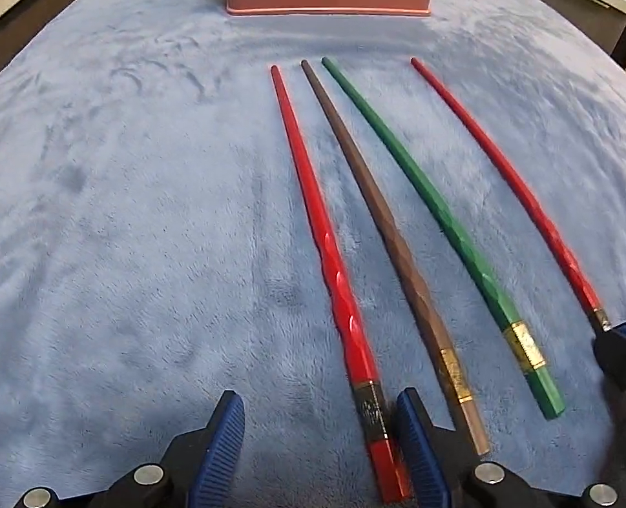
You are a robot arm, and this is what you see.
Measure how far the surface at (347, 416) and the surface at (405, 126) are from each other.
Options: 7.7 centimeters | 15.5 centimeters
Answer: 15.5 centimeters
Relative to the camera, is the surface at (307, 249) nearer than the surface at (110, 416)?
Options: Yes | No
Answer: No
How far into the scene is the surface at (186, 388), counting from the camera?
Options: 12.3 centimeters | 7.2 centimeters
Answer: 12.3 centimeters
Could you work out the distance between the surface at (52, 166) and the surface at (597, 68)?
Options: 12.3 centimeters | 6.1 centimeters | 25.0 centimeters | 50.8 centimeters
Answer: 50.8 centimeters
